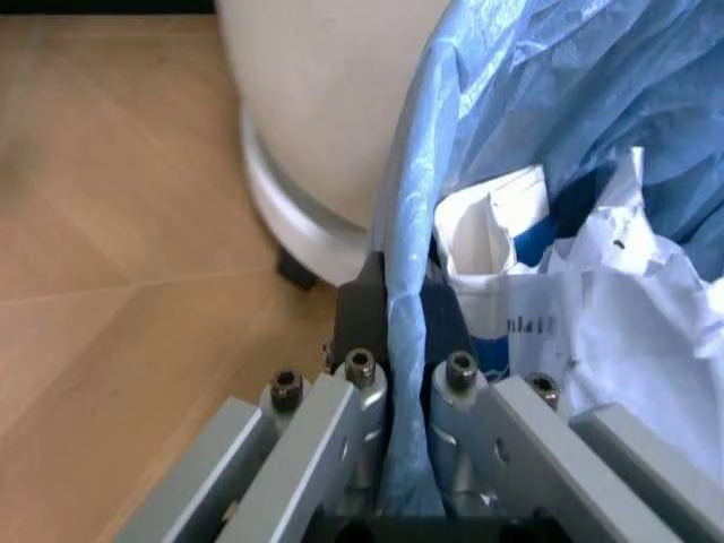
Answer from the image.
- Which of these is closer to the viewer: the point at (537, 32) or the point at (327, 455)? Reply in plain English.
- Between the point at (537, 32) and the point at (327, 455), the one that comes first in depth is the point at (327, 455).
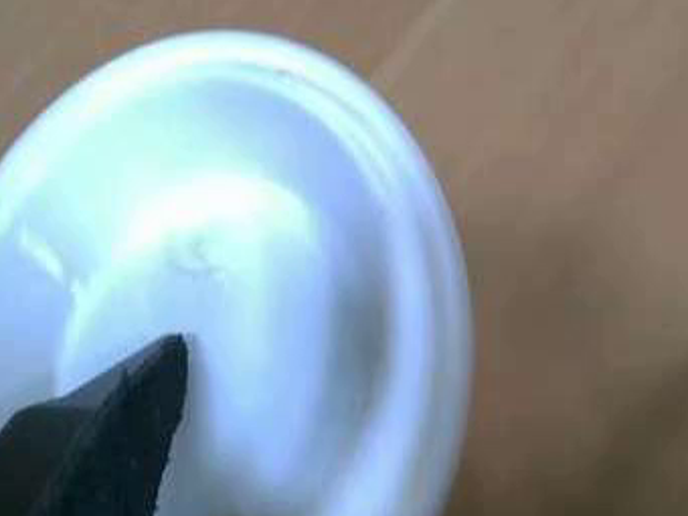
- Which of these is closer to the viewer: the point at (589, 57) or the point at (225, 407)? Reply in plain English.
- Between the point at (589, 57) and the point at (225, 407), the one that comes first in depth is the point at (225, 407).
